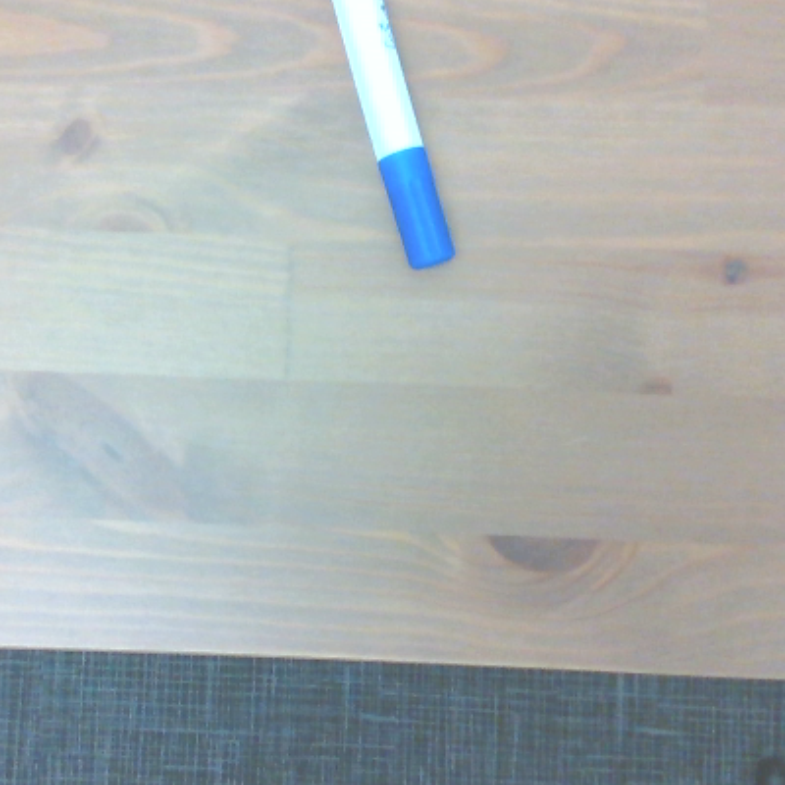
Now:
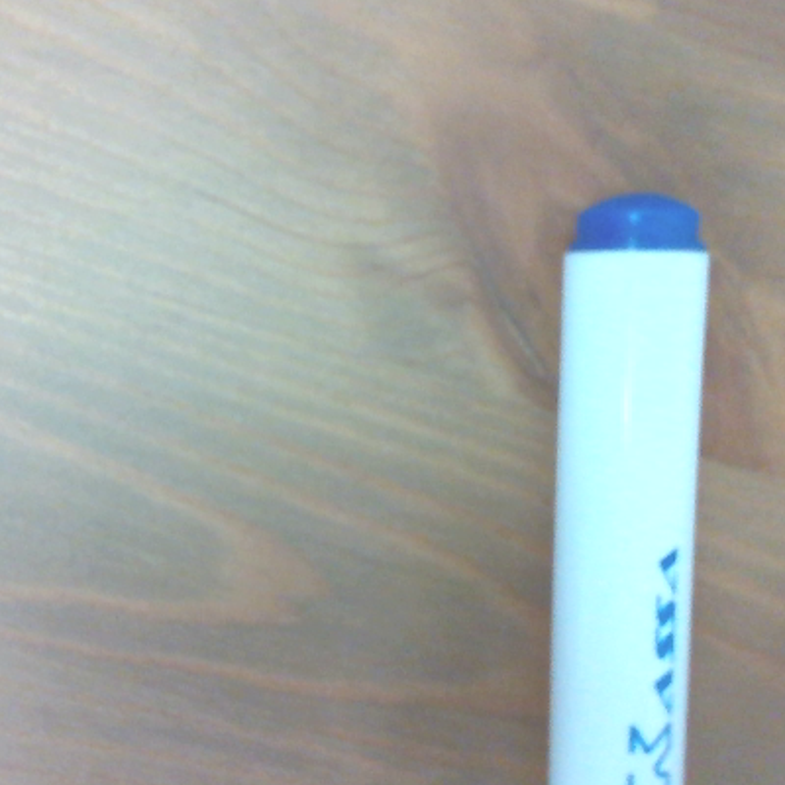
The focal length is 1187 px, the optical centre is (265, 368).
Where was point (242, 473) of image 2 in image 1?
[197, 2]
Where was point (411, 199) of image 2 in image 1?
out of view
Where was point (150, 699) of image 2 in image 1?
[185, 93]
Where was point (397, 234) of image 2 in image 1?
out of view
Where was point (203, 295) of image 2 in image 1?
out of view
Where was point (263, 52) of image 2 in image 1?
out of view
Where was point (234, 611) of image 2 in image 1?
[207, 53]
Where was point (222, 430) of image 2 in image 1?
out of view
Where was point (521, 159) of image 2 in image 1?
out of view
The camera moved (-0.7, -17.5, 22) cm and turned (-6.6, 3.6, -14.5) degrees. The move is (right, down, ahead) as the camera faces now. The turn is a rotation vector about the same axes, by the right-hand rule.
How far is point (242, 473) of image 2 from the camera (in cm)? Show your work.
Match in image 1: (197, 2)
Lens distortion: small
Without the rotation = (197, 2) rotated by (6.6, -3.6, 14.5) degrees = (234, -169)
Parallax in y = -169 - 473 = -642 px
Pixels from centre = -169 - 368 = -537 px
Depth = (focal length × move down - pixels from centre × move ahead) / parallax = (1187 × (-17.5) - (-537) × 22) / (-642) = (-20772.5 - (-11814)) / (-642) = -8958.5 / (-642) = 14.0 cm
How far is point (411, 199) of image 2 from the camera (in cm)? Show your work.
Match in image 1: out of view, so can't triangulate
Depth by eye ≈ 14.0 cm
